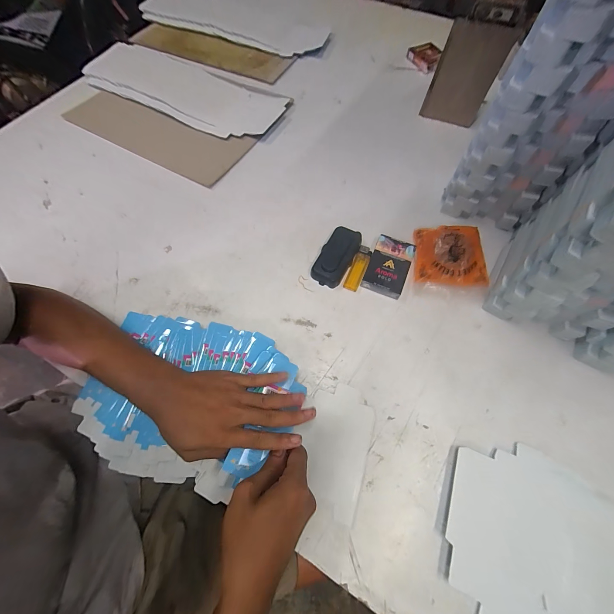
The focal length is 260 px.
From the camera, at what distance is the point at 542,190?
38.1cm

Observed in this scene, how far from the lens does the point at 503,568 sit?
0.905ft

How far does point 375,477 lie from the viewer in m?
0.317

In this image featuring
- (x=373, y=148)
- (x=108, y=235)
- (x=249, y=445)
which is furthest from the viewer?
(x=373, y=148)

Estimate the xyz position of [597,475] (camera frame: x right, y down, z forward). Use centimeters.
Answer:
(34.2, 19.8, 31.0)

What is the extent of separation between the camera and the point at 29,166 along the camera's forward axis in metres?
0.522

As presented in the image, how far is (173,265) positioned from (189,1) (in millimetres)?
859

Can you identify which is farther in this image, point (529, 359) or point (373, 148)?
point (373, 148)

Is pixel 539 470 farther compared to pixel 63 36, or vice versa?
pixel 63 36

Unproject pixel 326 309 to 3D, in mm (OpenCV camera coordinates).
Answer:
(30, 4, 404)

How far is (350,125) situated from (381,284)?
0.410 m

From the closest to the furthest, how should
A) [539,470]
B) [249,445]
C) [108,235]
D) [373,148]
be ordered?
[249,445]
[539,470]
[108,235]
[373,148]

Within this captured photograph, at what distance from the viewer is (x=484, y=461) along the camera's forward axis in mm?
315

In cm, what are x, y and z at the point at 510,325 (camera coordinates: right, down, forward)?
(30.4, 2.8, 39.3)

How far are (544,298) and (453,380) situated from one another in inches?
5.88

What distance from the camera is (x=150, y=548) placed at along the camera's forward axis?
346 mm

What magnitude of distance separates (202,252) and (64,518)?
1.206ft

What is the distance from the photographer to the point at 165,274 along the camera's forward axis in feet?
1.418

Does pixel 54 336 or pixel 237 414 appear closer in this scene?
pixel 237 414

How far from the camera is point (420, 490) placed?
0.311m

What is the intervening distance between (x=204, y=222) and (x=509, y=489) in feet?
1.901

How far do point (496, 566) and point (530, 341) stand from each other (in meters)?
0.276

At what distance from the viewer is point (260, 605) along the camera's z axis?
205 mm
